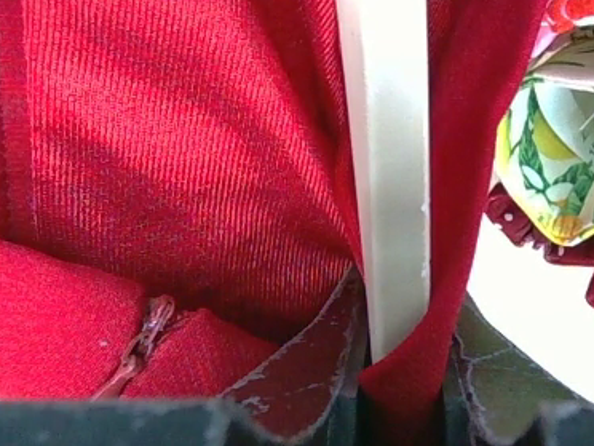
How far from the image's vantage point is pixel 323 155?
0.130 meters

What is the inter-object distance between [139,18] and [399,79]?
5.9 cm

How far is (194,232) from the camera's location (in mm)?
134

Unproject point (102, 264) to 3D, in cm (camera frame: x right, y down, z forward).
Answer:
(-3.5, 0.7, 13.5)

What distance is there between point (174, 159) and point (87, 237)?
22 millimetres

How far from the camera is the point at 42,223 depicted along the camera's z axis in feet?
0.428

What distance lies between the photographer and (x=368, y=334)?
0.342 ft

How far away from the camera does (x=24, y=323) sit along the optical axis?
13.0 cm

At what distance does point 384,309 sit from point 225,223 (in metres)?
0.050

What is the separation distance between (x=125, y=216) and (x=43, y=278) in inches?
0.67

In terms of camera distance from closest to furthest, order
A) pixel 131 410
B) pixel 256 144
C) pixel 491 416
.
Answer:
pixel 131 410, pixel 491 416, pixel 256 144

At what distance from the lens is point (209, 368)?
134 millimetres

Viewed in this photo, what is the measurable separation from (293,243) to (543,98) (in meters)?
0.098

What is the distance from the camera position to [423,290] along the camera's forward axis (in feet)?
0.297

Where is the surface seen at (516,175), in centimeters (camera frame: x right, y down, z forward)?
(6.3, -1.4, 19.2)

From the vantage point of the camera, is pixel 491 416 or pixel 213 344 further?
pixel 213 344

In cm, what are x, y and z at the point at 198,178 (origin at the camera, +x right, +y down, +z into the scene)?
(-1.7, -0.8, 13.0)

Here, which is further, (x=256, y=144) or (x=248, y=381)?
(x=256, y=144)

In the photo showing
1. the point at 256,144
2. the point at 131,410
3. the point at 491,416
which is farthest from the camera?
the point at 256,144

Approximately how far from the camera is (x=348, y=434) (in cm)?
7.7

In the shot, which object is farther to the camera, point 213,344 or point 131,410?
point 213,344

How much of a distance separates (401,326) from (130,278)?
0.062 metres

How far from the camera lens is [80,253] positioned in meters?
0.133
